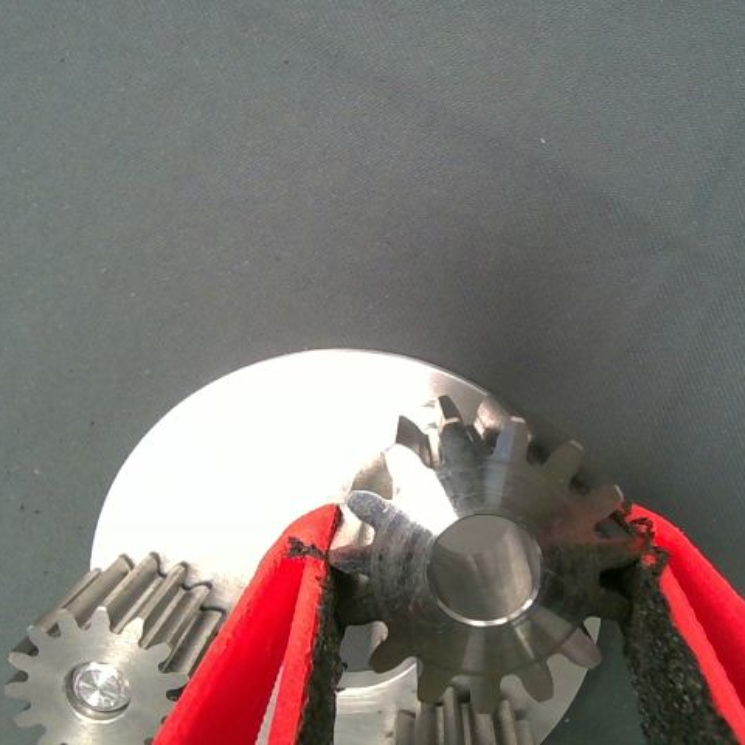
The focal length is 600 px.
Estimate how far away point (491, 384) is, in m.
0.156
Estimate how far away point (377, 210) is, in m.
0.150
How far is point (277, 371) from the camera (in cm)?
14.9
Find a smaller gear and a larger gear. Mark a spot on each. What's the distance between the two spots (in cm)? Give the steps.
Smaller gear: at (106, 663), depth ≈ 13.0 cm
Larger gear: at (540, 542), depth ≈ 7.6 cm
Gap across the image ≈ 9.6 cm
Depth gap = 13.0 − 7.6 = 5.4 cm
Distance = √(gap across the image² + depth gap²) = √(9.6² + 5.4²) = 11.0 cm
